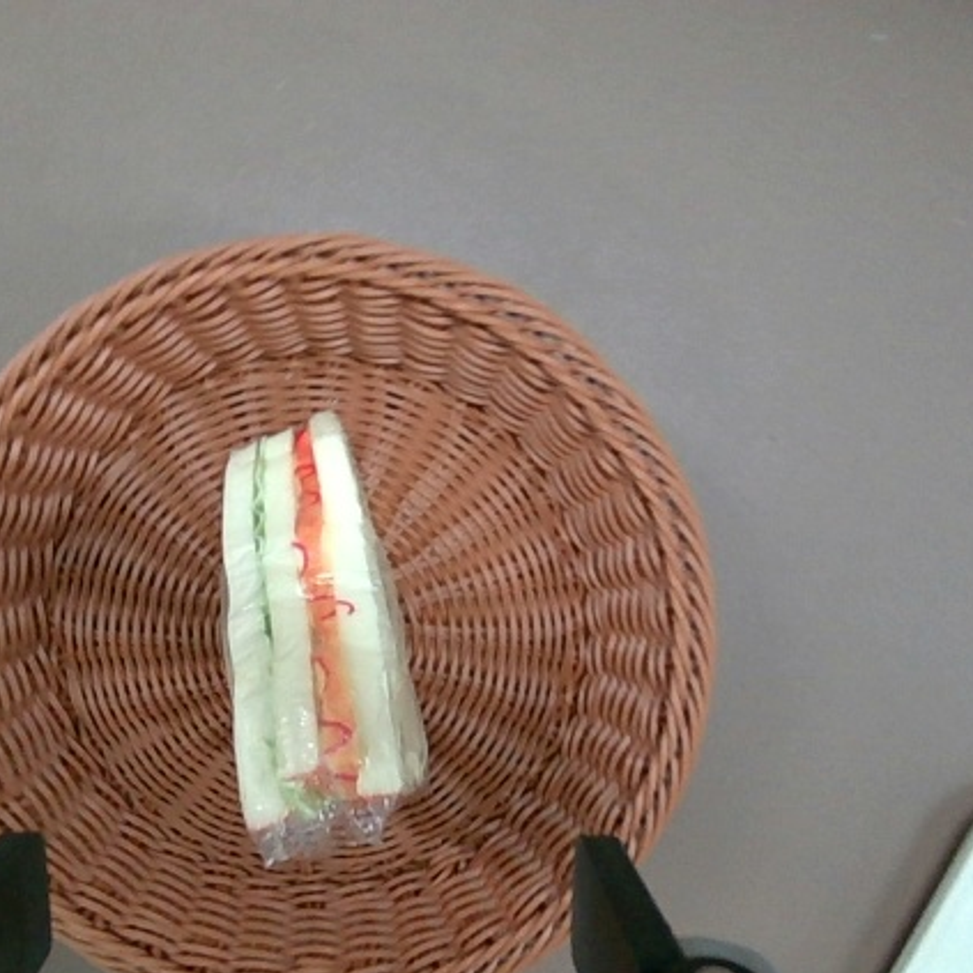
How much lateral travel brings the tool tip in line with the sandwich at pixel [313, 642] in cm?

left: 0.8

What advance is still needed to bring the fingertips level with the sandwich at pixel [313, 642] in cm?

11.3

